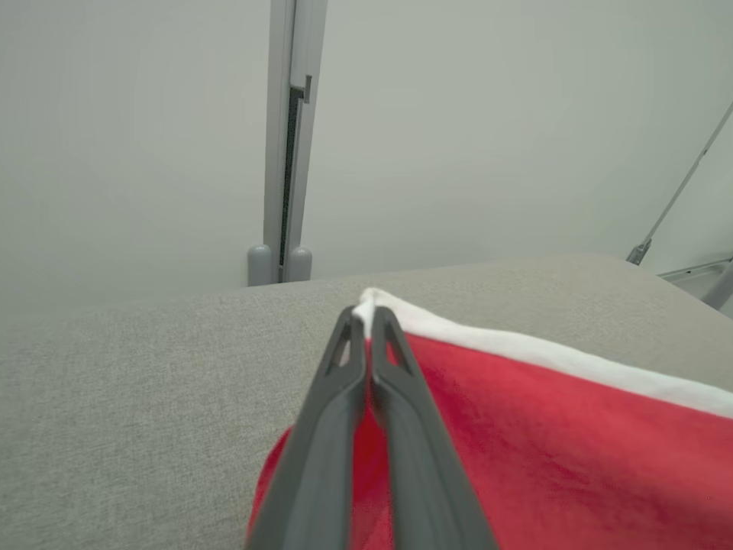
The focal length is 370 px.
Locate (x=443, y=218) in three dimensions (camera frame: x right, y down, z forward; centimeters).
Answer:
(15.2, -11.0, 73.8)

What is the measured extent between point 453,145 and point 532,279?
0.313 m

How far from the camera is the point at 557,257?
529mm

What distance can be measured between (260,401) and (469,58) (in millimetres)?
580

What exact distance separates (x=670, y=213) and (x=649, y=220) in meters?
0.066

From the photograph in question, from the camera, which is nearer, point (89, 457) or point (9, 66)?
point (89, 457)

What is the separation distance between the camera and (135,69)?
1.427 ft

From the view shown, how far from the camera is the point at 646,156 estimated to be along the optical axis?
868mm

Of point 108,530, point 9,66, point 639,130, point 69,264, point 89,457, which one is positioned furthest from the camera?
point 639,130

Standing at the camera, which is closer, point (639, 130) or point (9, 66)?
point (9, 66)

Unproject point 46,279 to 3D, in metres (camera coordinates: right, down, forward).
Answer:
(-0.446, 0.006, 0.516)

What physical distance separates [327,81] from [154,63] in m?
0.209

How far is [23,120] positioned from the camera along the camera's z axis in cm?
41.5

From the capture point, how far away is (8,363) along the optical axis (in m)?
0.223

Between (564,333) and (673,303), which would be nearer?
(564,333)

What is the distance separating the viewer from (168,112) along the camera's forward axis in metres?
0.472

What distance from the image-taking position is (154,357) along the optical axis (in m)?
0.244

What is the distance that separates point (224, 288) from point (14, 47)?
0.387 meters

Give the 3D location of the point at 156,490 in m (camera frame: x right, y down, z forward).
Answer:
(-0.099, 0.102, 0.171)

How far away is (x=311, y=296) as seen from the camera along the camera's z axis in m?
0.338

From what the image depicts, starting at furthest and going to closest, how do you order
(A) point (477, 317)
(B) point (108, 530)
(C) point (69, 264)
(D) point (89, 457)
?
(C) point (69, 264)
(A) point (477, 317)
(D) point (89, 457)
(B) point (108, 530)

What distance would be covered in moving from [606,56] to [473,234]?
0.394m

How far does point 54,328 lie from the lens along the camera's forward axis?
0.259 metres
